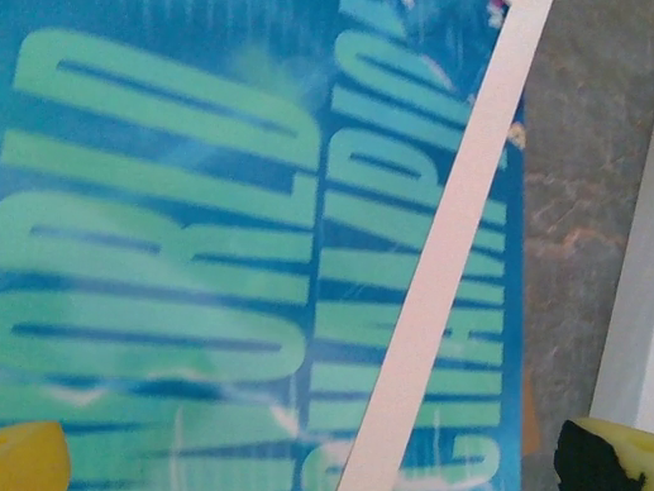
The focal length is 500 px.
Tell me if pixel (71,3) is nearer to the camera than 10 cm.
no
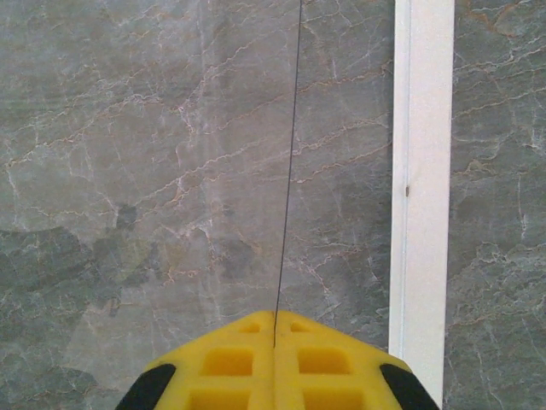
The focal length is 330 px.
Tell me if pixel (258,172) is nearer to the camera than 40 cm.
yes
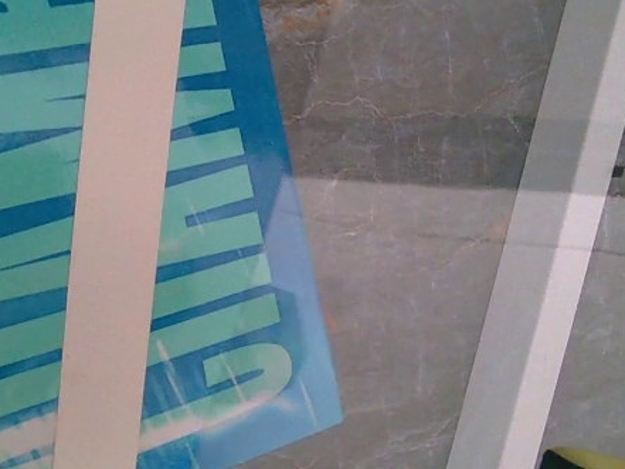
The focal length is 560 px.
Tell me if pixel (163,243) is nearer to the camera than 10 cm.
no
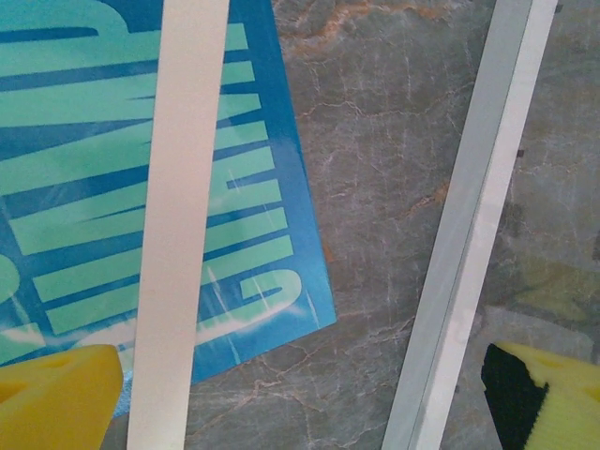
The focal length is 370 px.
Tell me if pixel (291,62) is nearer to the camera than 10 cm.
no
